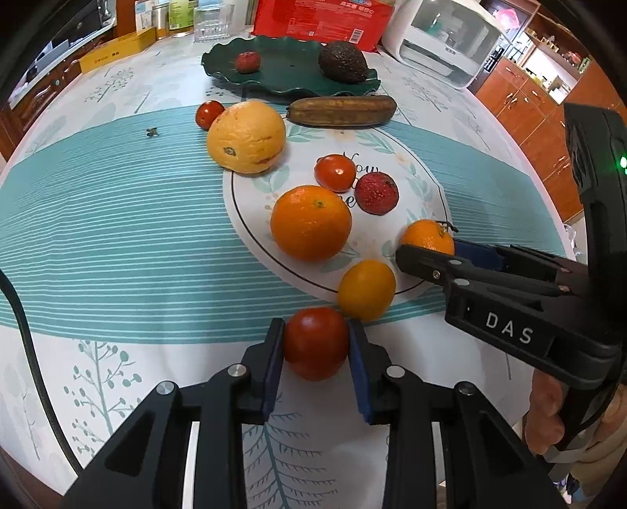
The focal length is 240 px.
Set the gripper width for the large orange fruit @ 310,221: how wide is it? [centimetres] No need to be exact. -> 4
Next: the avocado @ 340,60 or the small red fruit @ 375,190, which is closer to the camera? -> small red fruit
